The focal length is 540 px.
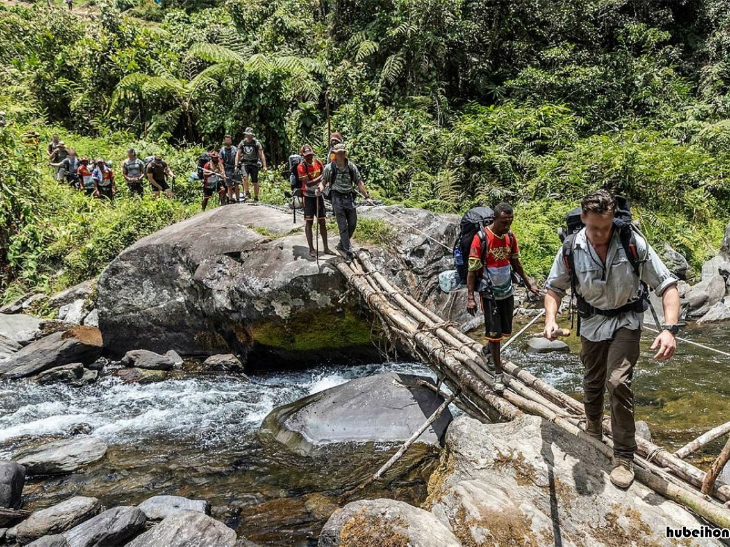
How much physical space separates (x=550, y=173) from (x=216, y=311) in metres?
11.5

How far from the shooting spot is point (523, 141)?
18.4 meters

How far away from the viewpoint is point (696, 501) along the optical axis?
3.55 m

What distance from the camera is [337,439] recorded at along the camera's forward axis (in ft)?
22.1

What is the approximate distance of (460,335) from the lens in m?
7.14

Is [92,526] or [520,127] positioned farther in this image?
[520,127]

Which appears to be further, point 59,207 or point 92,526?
point 59,207

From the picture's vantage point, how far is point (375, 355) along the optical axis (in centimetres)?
939

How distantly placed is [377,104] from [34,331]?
13.6 m

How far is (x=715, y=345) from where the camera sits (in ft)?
31.1

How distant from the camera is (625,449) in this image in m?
3.93

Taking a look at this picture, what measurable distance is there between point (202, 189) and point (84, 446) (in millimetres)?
9191

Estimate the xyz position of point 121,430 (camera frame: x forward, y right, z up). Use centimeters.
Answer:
(755, -335, -217)

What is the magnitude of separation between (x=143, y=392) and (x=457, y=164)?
38.2 feet

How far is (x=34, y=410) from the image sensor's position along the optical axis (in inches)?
328

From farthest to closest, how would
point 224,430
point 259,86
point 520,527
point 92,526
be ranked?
point 259,86 → point 224,430 → point 92,526 → point 520,527

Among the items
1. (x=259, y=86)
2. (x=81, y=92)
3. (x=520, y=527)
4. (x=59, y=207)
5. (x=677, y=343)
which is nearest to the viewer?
(x=520, y=527)

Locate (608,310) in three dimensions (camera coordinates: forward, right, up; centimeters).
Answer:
(388, 176, -27)

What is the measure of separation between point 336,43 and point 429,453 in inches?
778

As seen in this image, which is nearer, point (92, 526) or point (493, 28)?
point (92, 526)

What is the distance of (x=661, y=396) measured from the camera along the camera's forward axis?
752 centimetres

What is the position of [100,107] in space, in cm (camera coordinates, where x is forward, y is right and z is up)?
(2167, -1044, 654)

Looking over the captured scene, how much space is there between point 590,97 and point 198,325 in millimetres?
17874
